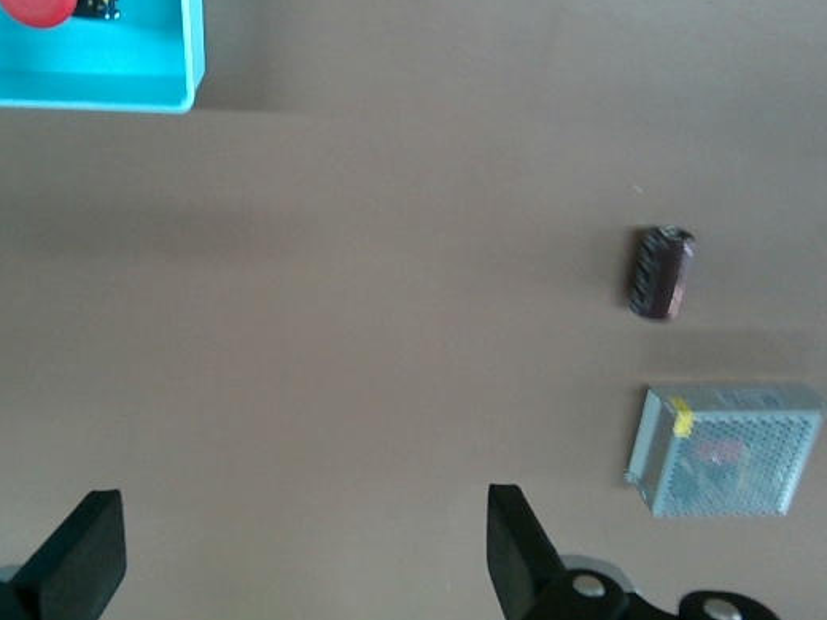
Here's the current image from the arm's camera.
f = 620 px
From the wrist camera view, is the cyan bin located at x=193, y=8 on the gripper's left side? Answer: yes
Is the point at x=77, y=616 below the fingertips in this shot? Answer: yes
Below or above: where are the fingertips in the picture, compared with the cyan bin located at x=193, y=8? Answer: below
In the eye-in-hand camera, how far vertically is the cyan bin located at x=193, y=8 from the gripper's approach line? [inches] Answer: up 7.2
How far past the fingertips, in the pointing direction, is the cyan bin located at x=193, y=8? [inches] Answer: 6.6
